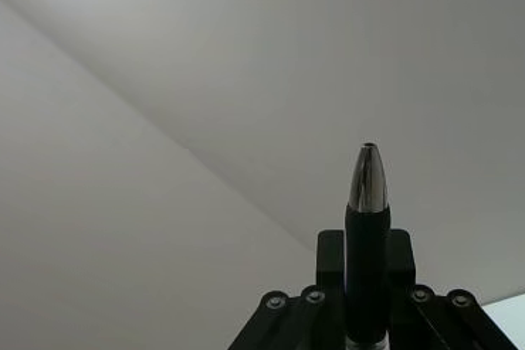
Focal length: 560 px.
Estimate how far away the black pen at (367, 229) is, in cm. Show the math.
Actual size ≈ 5.4 cm
Opposite edges: (367, 143), (367, 343)
Size in pixels = 343 − 143 = 200 px
Depth = focal length × actual size / size in pixels = 560 × 5.4 / 200 = 15.1 cm
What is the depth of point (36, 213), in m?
0.796
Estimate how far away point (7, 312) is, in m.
0.736
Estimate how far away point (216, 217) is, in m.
0.879
